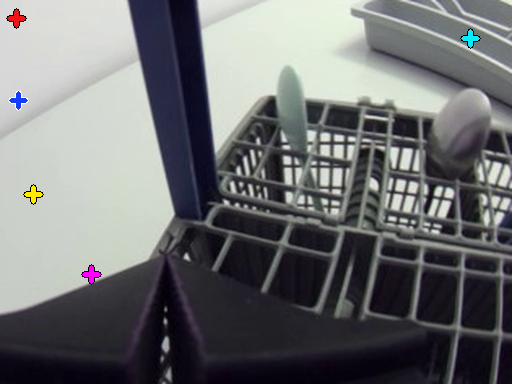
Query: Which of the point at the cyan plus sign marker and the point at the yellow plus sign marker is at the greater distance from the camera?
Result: the point at the cyan plus sign marker
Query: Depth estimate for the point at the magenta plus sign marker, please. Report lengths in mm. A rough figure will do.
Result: 256 millimetres
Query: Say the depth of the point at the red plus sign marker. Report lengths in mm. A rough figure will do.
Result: 373 millimetres
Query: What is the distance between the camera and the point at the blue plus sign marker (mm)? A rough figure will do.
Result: 429 millimetres
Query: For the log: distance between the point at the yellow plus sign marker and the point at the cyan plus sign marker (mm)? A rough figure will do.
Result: 557 millimetres
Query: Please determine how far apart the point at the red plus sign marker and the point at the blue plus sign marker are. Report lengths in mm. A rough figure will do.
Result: 120 millimetres
